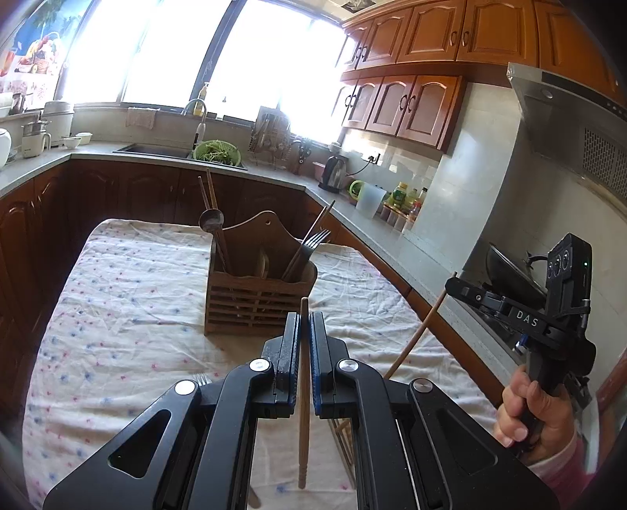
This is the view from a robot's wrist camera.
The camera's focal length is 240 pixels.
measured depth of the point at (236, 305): 319 millimetres.
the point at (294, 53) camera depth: 1475 millimetres.
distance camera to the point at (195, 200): 1193 millimetres.
